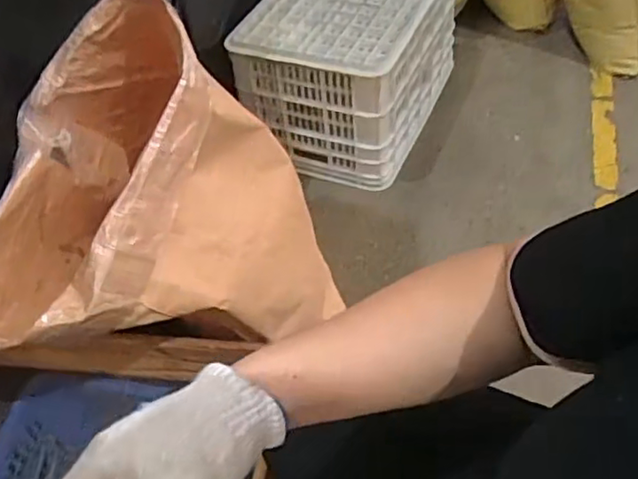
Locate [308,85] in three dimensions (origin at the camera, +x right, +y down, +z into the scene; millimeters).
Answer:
(-20, -302, 1183)

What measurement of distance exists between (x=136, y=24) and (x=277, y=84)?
53.4cm

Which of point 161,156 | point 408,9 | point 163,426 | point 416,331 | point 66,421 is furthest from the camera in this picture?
point 408,9

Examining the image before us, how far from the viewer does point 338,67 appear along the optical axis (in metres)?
1.112

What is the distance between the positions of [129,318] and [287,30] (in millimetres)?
763

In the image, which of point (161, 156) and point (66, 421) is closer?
point (161, 156)

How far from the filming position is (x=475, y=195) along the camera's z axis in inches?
49.31

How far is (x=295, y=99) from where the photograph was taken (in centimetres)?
121.2

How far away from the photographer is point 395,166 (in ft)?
4.294

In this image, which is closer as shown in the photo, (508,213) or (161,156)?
(161,156)

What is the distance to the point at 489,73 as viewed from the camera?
4.893 ft

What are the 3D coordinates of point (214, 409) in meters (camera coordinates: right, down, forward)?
(-0.058, 0.093, 0.343)

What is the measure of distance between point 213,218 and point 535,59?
3.677ft

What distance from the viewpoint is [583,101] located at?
141.0 cm

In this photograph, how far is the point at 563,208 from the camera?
1218 mm

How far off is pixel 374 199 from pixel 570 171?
0.411m

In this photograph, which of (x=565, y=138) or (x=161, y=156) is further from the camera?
(x=565, y=138)

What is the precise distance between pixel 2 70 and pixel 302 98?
24.36 inches

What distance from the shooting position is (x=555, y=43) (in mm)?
1544

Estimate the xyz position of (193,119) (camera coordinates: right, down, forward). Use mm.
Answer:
(-126, -122, 613)

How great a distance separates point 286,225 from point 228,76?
2.096 feet

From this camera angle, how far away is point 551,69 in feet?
4.802

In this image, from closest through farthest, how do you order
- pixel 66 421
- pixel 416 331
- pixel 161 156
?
pixel 416 331
pixel 161 156
pixel 66 421
